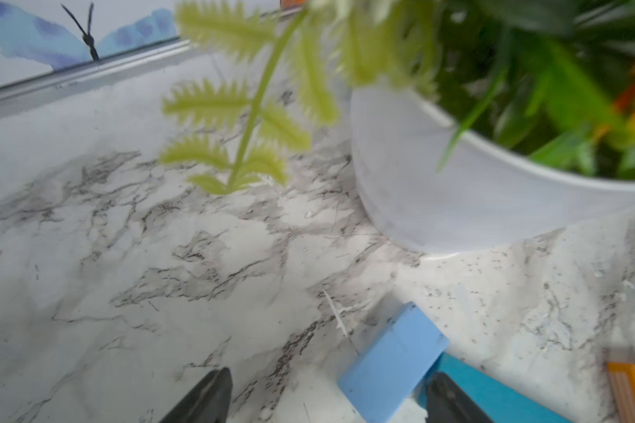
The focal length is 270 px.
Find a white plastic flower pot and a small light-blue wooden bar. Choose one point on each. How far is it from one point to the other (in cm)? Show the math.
White plastic flower pot: pixel (455, 195), depth ≈ 8.8 cm
Small light-blue wooden bar: pixel (393, 371), depth ≈ 14.2 cm
Offset across the image ≈ 8.1 cm
Depth offset = 14.2 - 8.8 = 5.4 cm
Distance = √(offset across the image² + depth offset²) = √(8.1² + 5.4²) = 9.7 cm
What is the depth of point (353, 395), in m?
0.137
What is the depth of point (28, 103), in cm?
20.5
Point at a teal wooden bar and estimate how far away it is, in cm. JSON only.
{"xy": [517, 412], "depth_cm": 13.9}
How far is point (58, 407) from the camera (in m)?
0.142
